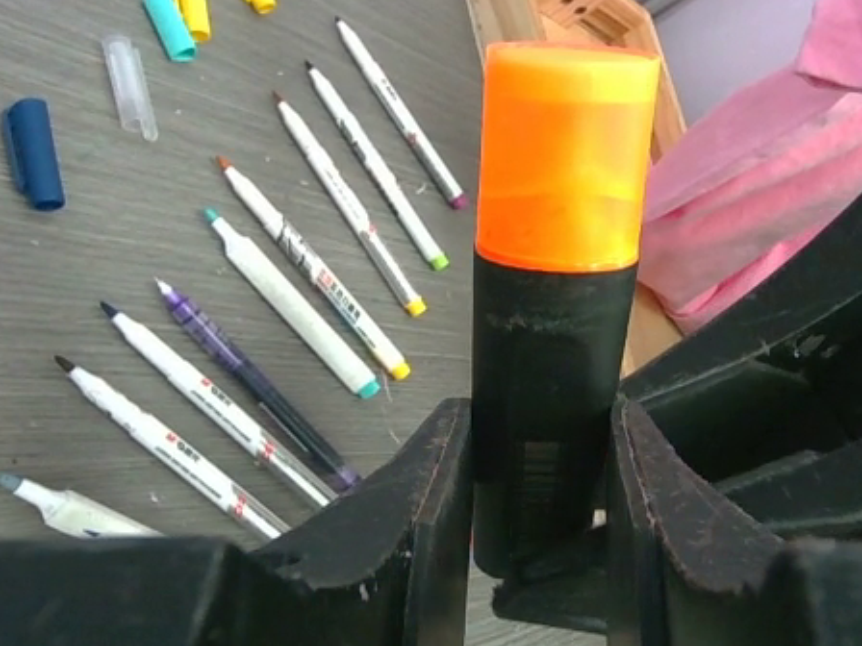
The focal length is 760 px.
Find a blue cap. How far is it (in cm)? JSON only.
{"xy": [27, 122], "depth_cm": 27.2}
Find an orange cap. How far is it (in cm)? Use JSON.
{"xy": [566, 110], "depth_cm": 10.6}
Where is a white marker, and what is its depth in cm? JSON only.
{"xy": [189, 466], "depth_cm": 27.9}
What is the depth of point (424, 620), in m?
0.080
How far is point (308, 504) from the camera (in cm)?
32.2
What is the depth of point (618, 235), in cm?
11.9
